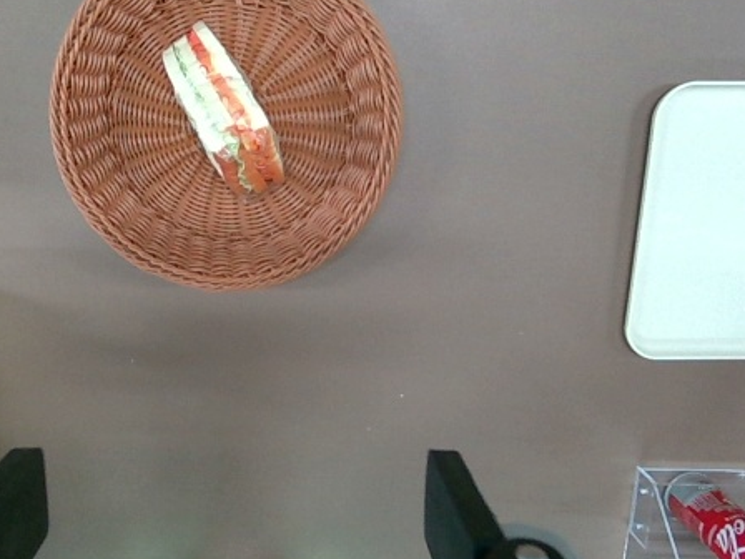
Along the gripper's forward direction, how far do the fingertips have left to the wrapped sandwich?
34.2cm
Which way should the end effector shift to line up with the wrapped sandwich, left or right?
Left
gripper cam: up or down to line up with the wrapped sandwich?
Up
